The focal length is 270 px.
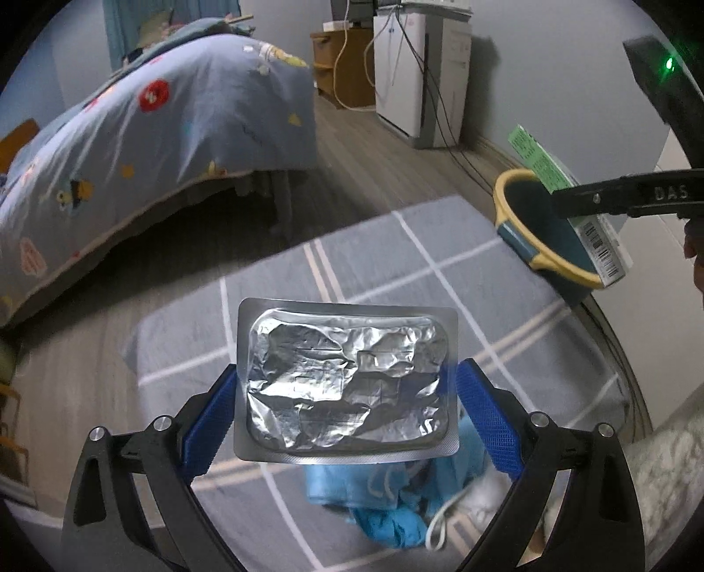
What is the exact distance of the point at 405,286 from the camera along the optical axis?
300 millimetres

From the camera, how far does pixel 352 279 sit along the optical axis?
1.014 ft

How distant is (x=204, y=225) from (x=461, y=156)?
97.2cm

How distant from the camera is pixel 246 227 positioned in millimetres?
720

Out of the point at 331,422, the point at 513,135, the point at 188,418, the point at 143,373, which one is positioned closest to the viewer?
the point at 188,418

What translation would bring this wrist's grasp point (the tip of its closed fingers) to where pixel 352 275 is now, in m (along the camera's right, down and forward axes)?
(0.000, -0.052, 0.182)

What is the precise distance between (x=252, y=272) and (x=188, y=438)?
279 millimetres

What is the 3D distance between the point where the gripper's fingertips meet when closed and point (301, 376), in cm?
3.7

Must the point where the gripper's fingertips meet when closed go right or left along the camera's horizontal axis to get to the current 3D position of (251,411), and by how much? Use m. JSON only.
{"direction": "left", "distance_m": 0.040}

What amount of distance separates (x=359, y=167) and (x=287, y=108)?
1.443ft

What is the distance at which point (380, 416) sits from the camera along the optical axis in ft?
0.320

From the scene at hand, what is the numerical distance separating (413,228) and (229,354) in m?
0.275

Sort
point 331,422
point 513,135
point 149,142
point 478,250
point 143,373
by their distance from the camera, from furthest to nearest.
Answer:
point 149,142 > point 478,250 > point 143,373 > point 513,135 > point 331,422

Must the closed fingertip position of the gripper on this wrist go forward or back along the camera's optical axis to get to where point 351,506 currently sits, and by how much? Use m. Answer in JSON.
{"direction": "forward", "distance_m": 0.021}

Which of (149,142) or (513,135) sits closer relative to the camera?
(513,135)

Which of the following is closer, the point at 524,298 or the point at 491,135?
the point at 524,298

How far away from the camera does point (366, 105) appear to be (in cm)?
130.7

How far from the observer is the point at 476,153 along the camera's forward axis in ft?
3.105

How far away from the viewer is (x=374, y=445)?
0.309 ft

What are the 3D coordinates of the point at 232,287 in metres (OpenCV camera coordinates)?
(-0.148, -0.004, 0.310)

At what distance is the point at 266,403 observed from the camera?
9.5cm

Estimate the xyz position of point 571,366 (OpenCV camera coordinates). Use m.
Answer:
(0.245, 0.085, 0.220)

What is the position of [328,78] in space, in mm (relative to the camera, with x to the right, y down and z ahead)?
(-137, -1219, 1204)

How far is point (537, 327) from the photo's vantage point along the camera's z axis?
0.834ft

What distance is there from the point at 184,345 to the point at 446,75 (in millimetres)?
1087

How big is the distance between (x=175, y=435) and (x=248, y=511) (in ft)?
0.629

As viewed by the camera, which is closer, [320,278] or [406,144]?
[320,278]
